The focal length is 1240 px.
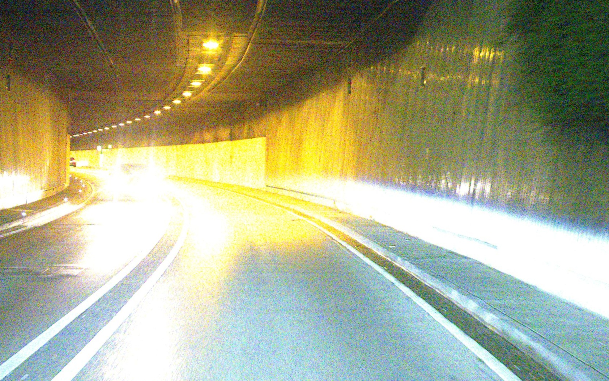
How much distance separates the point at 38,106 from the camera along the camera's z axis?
38.1m

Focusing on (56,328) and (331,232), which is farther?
(331,232)

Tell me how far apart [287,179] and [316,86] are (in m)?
9.39

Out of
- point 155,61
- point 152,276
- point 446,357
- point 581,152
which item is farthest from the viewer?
point 155,61

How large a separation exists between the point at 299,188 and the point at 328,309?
3743 centimetres

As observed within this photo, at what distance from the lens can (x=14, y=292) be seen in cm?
1442

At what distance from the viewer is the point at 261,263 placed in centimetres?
1929

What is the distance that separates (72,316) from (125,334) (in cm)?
122

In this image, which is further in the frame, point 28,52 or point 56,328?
point 28,52

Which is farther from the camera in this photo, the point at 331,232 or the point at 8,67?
the point at 8,67

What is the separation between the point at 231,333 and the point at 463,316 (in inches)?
111

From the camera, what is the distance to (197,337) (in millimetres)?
11048

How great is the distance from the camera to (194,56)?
131ft

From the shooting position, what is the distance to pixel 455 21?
20763 mm

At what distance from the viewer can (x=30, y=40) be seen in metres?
35.3

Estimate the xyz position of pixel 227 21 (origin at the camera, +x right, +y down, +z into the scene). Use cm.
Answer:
(-188, -407, 3011)

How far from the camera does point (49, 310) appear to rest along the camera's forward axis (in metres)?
12.8

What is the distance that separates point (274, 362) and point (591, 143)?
408cm

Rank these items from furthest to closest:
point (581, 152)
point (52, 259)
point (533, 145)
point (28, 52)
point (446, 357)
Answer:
point (28, 52) → point (52, 259) → point (533, 145) → point (581, 152) → point (446, 357)

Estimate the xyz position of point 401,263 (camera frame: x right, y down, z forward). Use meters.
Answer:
(1.52, 1.14, 19.28)

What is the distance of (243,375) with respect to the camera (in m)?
9.07

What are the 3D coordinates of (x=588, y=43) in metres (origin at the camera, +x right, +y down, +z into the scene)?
(2.28, -1.17, 9.90)

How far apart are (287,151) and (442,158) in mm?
34446
